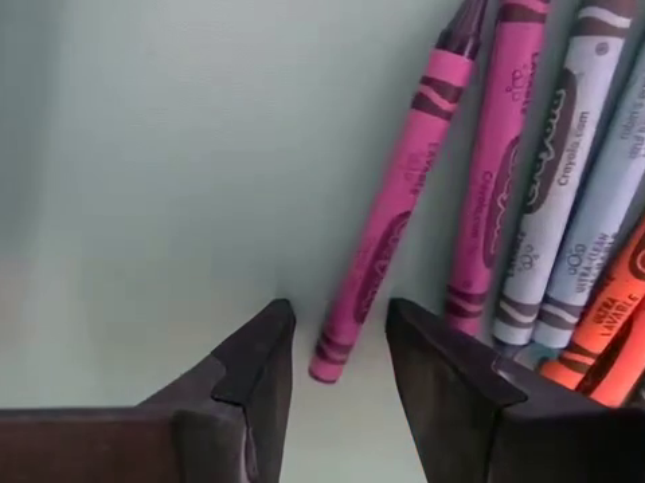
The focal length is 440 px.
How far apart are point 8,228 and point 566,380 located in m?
0.133

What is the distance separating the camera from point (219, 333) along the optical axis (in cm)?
10.3

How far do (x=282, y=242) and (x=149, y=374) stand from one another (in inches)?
1.94

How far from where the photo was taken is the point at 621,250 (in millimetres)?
102

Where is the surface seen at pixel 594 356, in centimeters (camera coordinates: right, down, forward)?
(6.4, 2.7, 10.5)

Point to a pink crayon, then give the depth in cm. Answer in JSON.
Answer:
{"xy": [389, 248], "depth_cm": 9.5}

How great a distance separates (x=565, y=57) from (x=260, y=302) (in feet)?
0.269

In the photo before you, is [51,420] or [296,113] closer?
[51,420]

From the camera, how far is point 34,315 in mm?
98

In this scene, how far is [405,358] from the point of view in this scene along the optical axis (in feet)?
0.308

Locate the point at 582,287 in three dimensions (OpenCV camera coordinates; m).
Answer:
(0.060, 0.011, 0.102)

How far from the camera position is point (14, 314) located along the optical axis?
0.097 metres

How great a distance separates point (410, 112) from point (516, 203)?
0.110 feet

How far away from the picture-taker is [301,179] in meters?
0.089

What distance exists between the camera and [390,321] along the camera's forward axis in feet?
0.344

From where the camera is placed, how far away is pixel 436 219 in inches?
3.91

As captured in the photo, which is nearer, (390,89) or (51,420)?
(51,420)

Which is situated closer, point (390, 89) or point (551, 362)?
point (390, 89)
